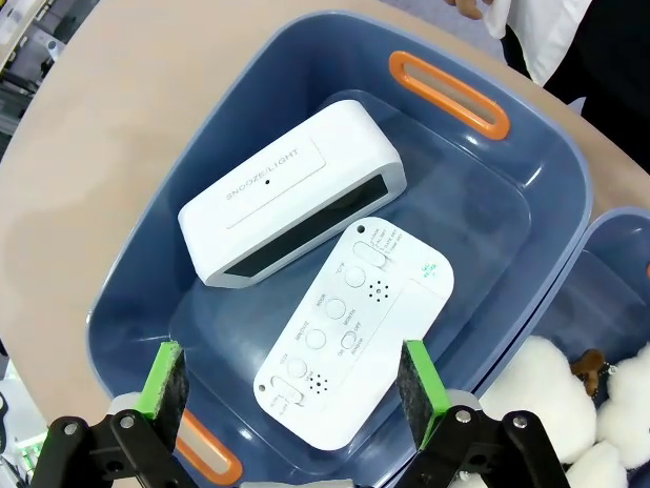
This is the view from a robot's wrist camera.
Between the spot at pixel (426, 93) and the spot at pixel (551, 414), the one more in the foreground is the spot at pixel (551, 414).
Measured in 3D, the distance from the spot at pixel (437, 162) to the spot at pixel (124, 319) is 0.247 m.
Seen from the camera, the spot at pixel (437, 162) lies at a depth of 0.255 m.
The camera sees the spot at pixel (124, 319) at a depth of 0.243 m.
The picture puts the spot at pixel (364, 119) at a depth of 0.199 m.
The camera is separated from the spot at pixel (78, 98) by 0.398 m.
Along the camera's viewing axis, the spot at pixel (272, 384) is 0.213 m out.
